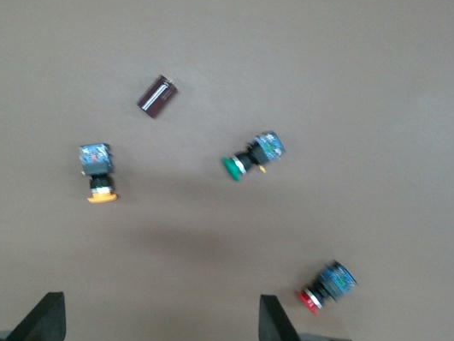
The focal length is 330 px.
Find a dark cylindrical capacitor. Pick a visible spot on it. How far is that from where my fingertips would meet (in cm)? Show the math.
Where the fingertips would meet: pixel (165, 302), depth ≈ 16.4 cm
Dark cylindrical capacitor: pixel (162, 90), depth ≈ 43.2 cm
Forward = object depth − fingertip depth = 43.2 − 16.4 = 26.8 cm
Right of the fingertips ≈ -2.1 cm
Down from the fingertips ≈ -17.8 cm
Distance = √(forward² + right² + down²) = √(26.8² + (-2.1)² + (-17.8)²) = 32.2 cm
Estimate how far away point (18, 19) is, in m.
0.443
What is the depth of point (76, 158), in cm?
47.1
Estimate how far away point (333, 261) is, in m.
0.490
